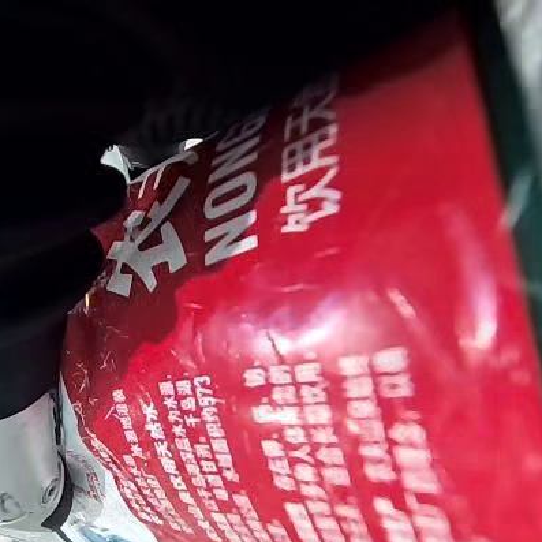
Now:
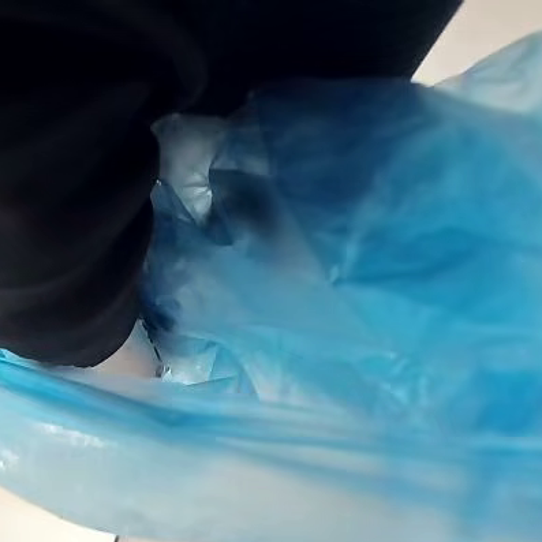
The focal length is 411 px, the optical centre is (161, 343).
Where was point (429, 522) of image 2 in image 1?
out of view
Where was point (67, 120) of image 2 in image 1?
on the gripper
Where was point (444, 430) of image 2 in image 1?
out of view
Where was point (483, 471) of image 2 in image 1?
out of view
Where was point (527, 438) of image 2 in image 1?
out of view
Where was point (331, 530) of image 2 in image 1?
out of view
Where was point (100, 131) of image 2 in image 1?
on the gripper
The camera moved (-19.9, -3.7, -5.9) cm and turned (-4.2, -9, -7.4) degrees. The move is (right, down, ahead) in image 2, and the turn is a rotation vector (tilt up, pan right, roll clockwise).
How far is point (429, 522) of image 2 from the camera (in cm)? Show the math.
In image 1: out of view, so can't triangulate
Depth ≈ 11.4 cm
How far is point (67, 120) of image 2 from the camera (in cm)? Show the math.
In image 1: it moves with the camera, so can't triangulate
Depth ≈ 5.6 cm
